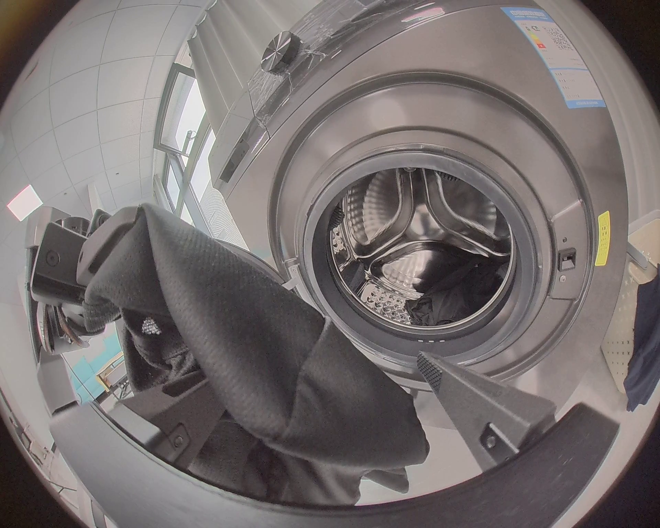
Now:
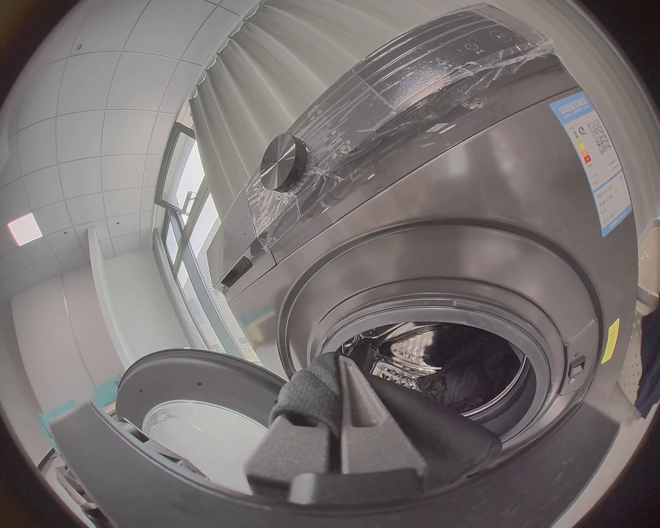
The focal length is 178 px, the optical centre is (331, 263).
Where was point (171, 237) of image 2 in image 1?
[172, 181]
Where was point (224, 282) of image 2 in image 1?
[222, 177]
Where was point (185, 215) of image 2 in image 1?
[185, 156]
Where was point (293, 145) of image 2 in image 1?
[289, 39]
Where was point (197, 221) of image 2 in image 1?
[198, 161]
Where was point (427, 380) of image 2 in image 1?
[414, 302]
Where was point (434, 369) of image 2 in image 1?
[424, 294]
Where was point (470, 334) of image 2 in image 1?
[461, 259]
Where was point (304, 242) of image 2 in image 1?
[294, 111]
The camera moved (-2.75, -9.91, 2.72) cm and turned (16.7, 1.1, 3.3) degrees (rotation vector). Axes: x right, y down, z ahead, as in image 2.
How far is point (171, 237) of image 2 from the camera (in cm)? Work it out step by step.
In image 1: (172, 181)
Lens distortion: too large to triangulate
Estimated depth ≈ 246.5 cm
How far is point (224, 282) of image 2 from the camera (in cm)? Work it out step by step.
In image 1: (222, 177)
Lens distortion: too large to triangulate
Estimated depth ≈ 29.7 cm
